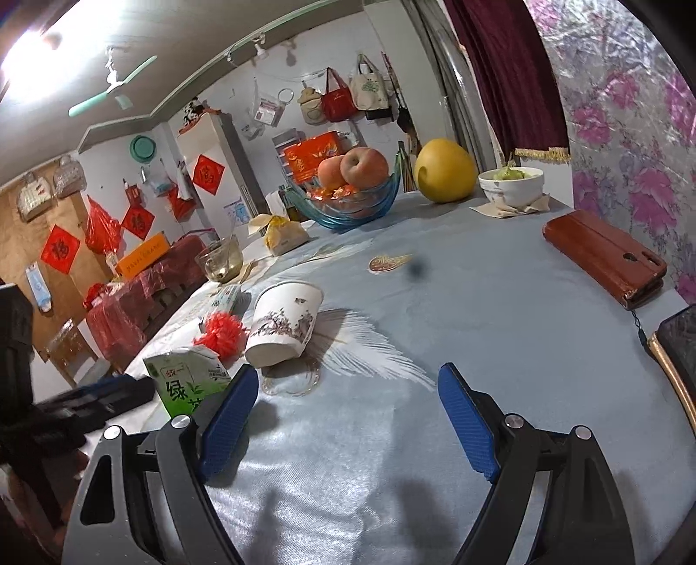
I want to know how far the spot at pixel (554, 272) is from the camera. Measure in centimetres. about 20.2 centimetres
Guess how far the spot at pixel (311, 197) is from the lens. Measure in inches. about 20.3 inches
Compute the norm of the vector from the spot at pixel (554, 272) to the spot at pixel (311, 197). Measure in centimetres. about 45.5 centimetres
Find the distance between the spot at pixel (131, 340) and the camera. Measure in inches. about 45.8 inches
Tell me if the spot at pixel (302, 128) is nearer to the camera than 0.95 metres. no
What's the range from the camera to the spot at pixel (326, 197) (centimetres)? about 49.9 centimetres
